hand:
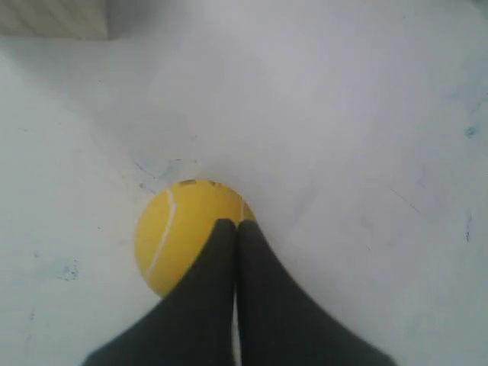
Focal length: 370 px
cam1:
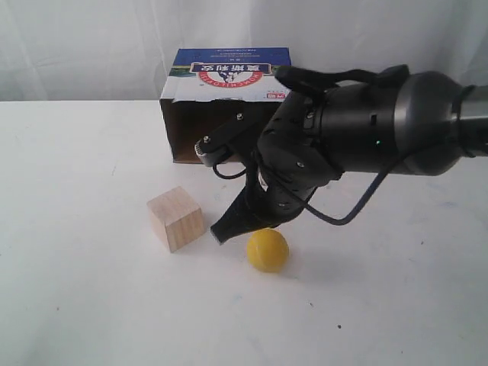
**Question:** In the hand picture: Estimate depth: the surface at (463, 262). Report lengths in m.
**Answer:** 0.259 metres

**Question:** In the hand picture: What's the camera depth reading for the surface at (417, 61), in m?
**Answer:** 0.258 metres

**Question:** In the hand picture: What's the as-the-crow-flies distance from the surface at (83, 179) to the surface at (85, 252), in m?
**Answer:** 0.039 metres

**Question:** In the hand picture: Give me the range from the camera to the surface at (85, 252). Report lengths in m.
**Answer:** 0.203 metres

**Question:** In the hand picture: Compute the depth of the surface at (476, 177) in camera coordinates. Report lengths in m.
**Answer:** 0.265 metres

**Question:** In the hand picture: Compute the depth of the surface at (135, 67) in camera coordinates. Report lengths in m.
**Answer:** 0.214 metres

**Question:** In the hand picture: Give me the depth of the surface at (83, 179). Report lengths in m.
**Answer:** 0.205 metres

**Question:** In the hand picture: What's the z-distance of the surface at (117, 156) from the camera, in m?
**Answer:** 0.209 metres

